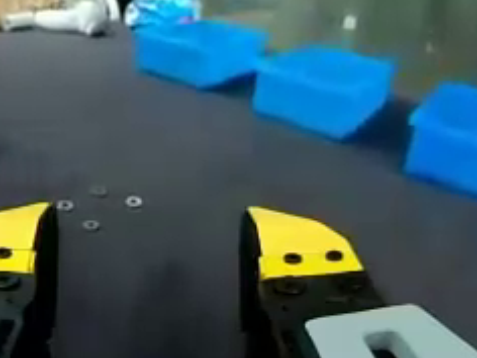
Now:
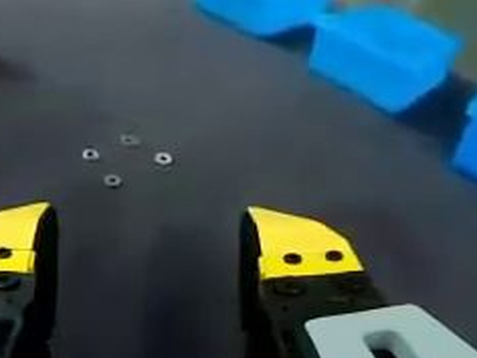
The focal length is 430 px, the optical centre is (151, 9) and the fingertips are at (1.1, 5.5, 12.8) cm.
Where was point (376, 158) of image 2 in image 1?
[331, 179]
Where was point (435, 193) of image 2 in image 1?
[393, 200]
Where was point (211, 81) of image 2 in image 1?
[164, 132]
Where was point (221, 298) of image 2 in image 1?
[211, 314]
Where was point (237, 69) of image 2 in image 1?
[187, 120]
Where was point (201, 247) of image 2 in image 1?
[181, 276]
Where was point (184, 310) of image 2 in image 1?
[173, 329]
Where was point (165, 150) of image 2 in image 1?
[134, 193]
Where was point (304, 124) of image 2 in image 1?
[258, 159]
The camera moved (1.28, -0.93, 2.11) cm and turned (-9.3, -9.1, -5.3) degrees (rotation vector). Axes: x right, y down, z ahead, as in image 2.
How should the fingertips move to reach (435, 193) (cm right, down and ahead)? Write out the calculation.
Match in image 1: (393, 200)
Lens distortion: large, but it has little effect on this depth
Corrected for the turn = (393, 200) rotated by (9.3, 9.1, 5.3) degrees = (455, 161)
Parallax in y = 161 - 193 = -32 px
Pixels from centre = 161 - 9 = 152 px
Depth = (focal length · move down - pixels from centre · move ahead) / parallax = (430 · (-0.93) - 152 · 2.11) / (-32) = (-399.9 - 320.72) / (-32) = -720.62 / (-32) = 22.5 cm
Right of the camera ≈ 19.3 cm
Down from the camera ≈ 12.4 cm
From the fingertips = (right, down, depth) - fingertips = (19.3, 12.4, 22.5) - (1.1, 5.5, 12.8) = (18.2, 6.9, 9.7) cm
Would the fingertips close on that exact spot? no
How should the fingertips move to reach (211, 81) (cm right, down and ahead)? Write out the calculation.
Match in image 1: (164, 132)
Lens distortion: too large to triangulate
Estimated depth ≈ 35.7 cm
Right of the camera = (x - centre x) · depth / focal length = (211 - 151) · 35.7 / 430 = 5.0 cm
Down from the camera = (y - centre y) · depth / focal length = (81 - 9) · 35.7 / 430 = 6.0 cm
From the fingertips = (right, down, depth) - fingertips = (5.0, 6.0, 35.7) - (1.1, 5.5, 12.8) = (3.9, 0.5, 22.9) cm
Would the fingertips close on that exact spot? no
